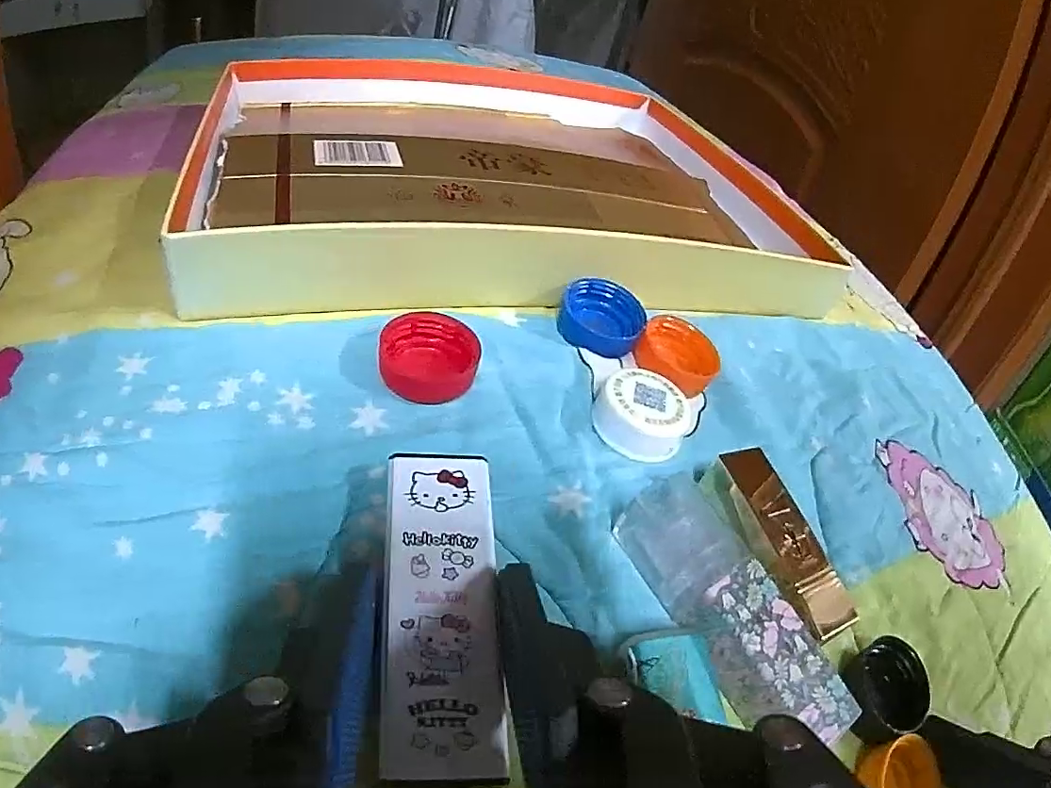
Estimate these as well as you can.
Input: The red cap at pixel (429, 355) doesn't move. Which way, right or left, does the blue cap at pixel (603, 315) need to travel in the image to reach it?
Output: left
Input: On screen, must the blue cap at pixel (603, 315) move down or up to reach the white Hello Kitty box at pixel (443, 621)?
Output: down
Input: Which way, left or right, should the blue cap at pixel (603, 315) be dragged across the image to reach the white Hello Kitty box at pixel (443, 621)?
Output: left
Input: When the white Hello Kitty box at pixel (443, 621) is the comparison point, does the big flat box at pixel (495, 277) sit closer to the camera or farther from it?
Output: farther
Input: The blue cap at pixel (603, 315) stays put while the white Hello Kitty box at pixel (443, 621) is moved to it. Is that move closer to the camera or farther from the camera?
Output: farther
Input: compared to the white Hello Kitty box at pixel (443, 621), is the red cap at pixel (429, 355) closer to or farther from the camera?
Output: farther
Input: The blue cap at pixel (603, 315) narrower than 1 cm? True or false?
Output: false
